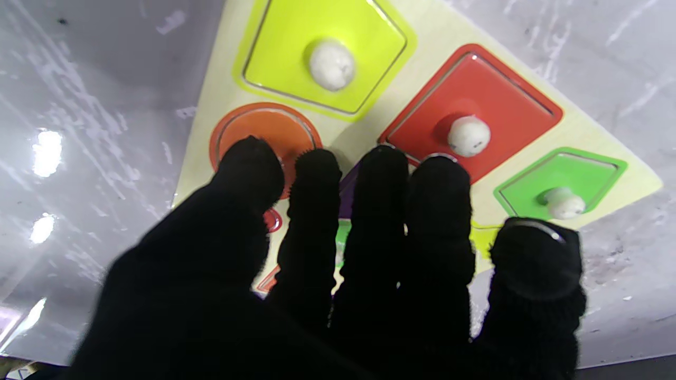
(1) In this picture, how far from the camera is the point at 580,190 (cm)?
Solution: About 12.8 centimetres.
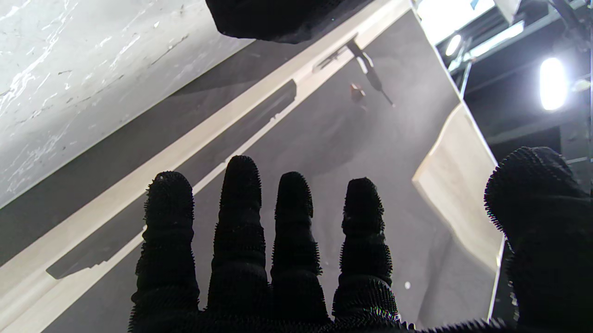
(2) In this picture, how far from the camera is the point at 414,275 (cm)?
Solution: About 75.1 centimetres.
